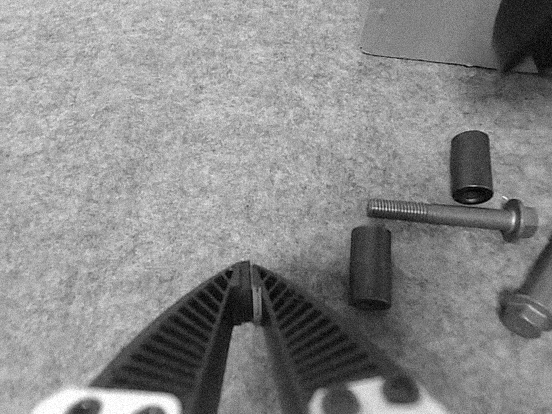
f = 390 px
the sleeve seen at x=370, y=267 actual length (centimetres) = 3.0
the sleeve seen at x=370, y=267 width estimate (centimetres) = 1.5
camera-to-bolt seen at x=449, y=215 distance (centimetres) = 14.9
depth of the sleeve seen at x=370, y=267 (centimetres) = 13.8
